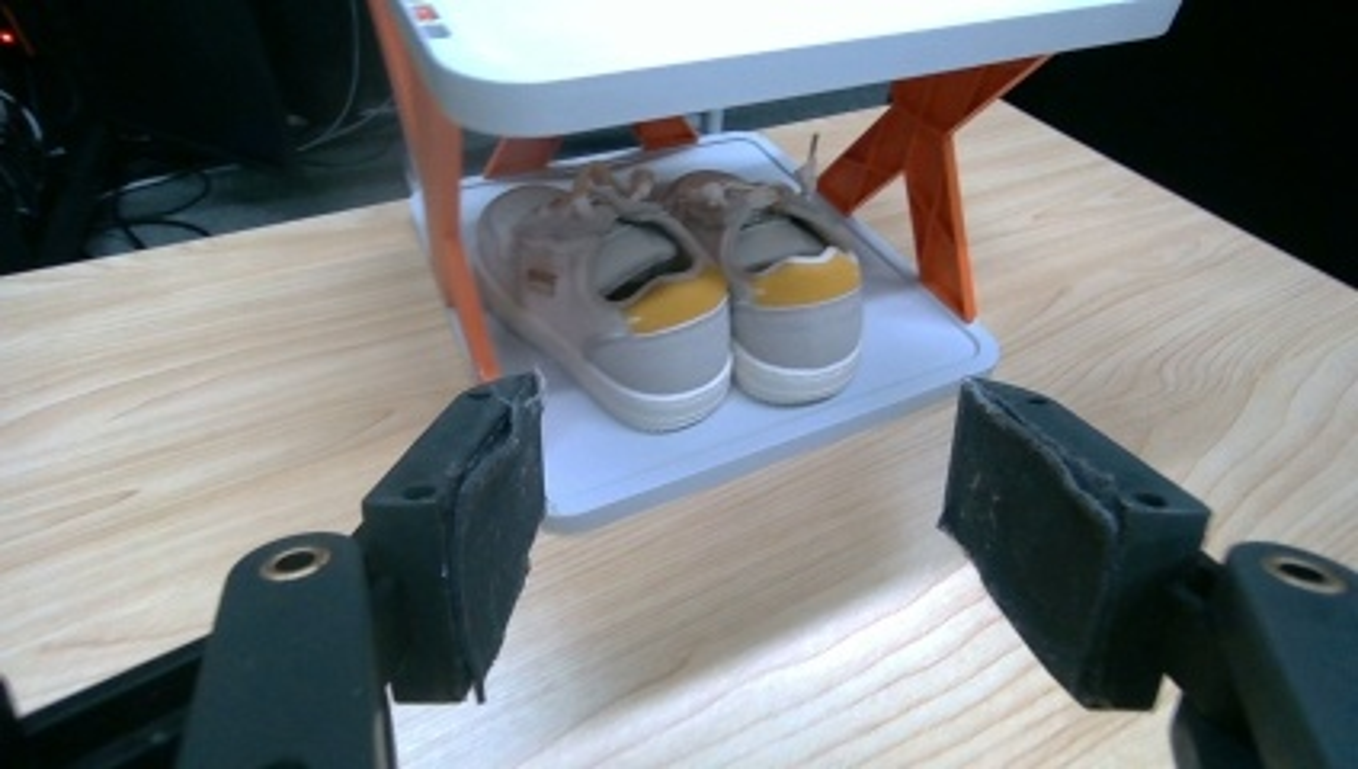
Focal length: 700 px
From this photo, how wide is the shoe located at [600, 280], in centimetres?
8.6
For this image, determine the depth of the shoe located at [600, 280]. Measure in centimetres.
27.6
